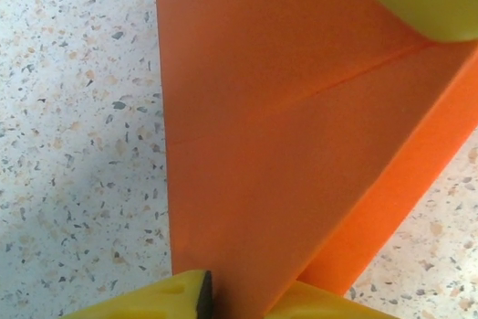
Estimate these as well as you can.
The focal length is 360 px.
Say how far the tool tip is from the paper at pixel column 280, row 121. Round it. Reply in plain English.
The Euclidean distance from the gripper fingertips to the paper at pixel column 280, row 121 is 0.05 m.
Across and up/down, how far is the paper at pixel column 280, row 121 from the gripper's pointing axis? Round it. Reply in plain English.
The sideways and vertical offset from the gripper's axis to the paper at pixel column 280, row 121 is 0.01 m right and 0.04 m up.
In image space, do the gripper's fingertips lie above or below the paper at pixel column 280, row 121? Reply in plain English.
The gripper's fingertips appear below the paper at pixel column 280, row 121 in the picture.
